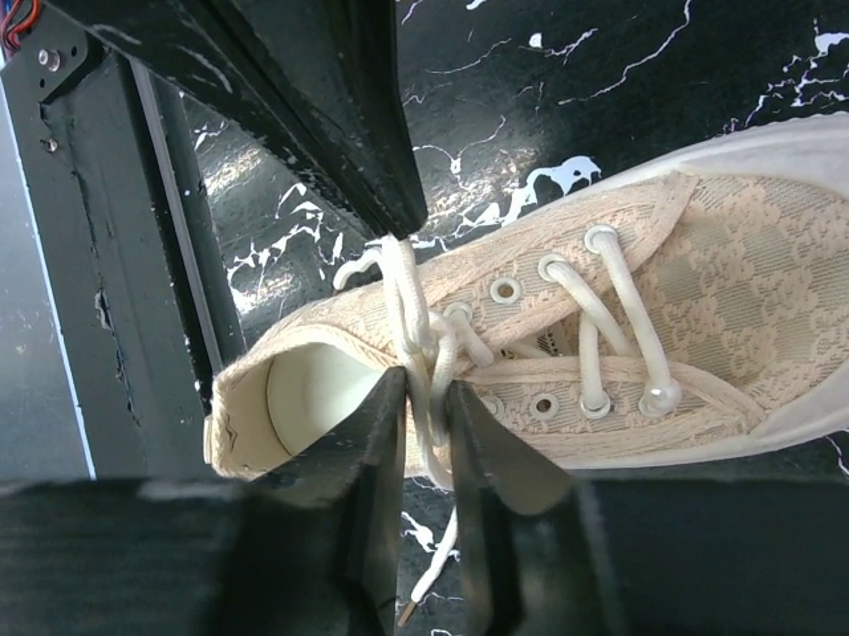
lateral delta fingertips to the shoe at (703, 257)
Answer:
8.3 centimetres to the right
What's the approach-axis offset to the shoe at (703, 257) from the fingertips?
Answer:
3.2 centimetres
